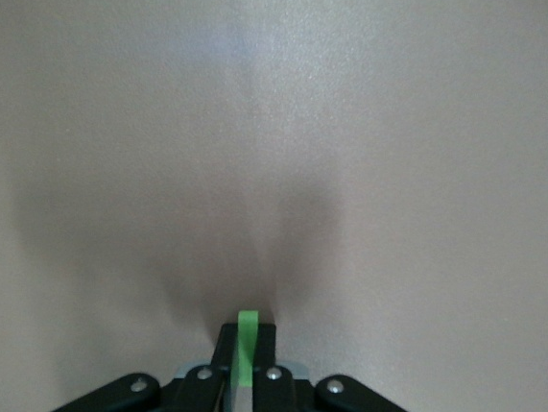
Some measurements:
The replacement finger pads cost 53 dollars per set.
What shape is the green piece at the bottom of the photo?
A narrow upright rectangle
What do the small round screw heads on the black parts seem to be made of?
Shiny metal
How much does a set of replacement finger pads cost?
A set of replacement finger pads costs 53 dollars.
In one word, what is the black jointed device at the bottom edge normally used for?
Gripping
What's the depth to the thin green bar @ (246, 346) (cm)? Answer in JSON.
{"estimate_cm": 14.9}
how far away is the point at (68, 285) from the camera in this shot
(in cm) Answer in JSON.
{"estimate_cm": 15.2}
